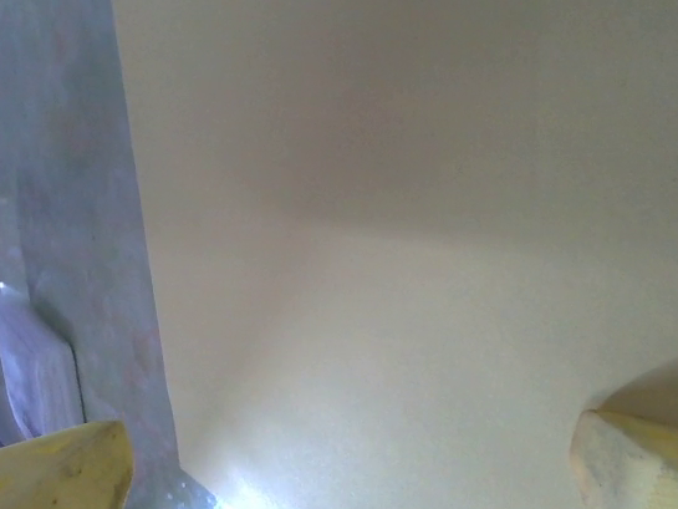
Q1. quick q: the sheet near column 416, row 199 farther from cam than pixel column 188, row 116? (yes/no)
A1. no

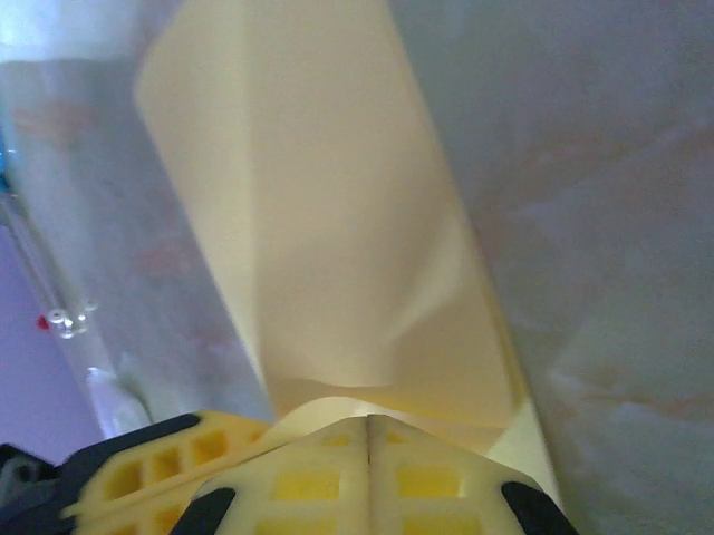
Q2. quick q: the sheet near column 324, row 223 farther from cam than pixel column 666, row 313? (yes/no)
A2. yes

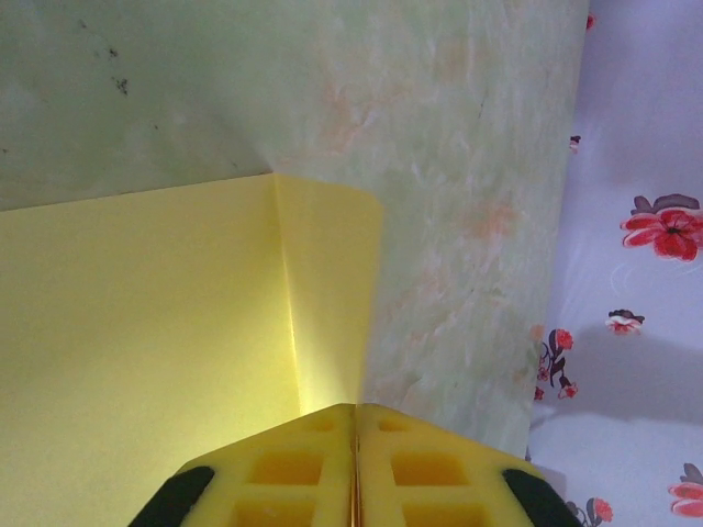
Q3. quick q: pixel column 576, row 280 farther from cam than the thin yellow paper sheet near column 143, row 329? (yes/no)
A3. yes

